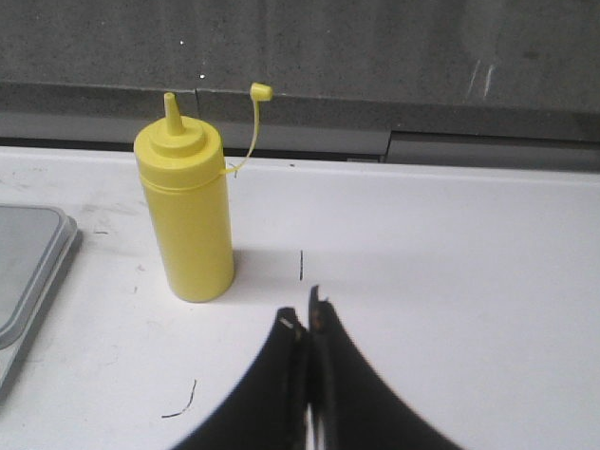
From where this photo was taken, how far away is the bottle at (188, 211), in centimeters?
34.0
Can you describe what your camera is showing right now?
A yellow squeeze bottle stands on a white surface beside the edge of a grey object, with a dark gripper in the foreground and a dark grey backdrop behind.
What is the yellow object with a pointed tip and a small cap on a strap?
It is a plastic squeeze bottle, like the kind used for mustard.
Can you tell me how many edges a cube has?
A cube has 12 edges.
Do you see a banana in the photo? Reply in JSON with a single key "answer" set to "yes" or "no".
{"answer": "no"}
